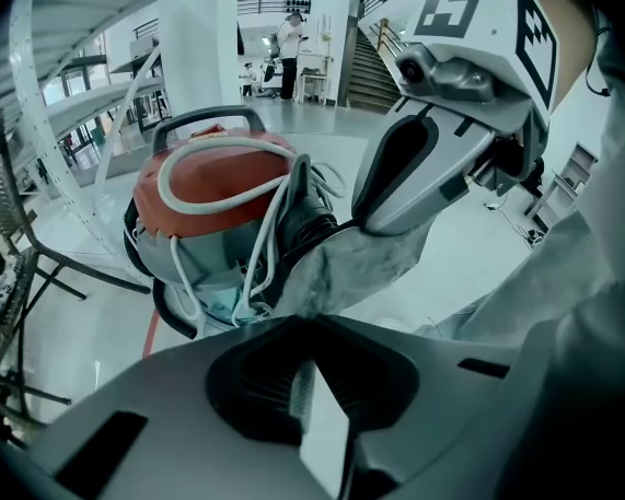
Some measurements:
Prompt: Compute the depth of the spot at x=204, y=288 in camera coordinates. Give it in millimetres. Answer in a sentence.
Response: The camera sees the spot at x=204, y=288 at a depth of 166 mm.

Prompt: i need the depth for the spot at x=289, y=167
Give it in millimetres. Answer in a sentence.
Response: Relative to the camera, the spot at x=289, y=167 sits at a depth of 154 mm.

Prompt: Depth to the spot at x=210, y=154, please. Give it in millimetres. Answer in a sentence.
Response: The estimated depth of the spot at x=210, y=154 from the camera is 107 mm.

